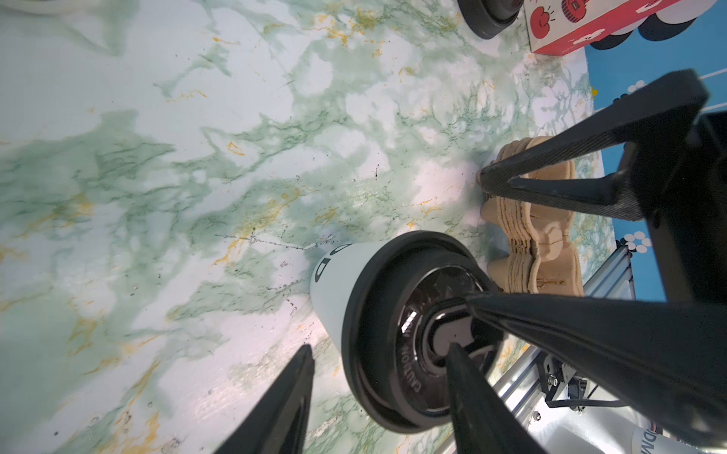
how far till the fingertips are even with the brown pulp cup holder at (546, 244)
approximately 0.168 meters
Relative to the gripper, is the brown pulp cup holder at (546, 244) on the left? True or false?
false
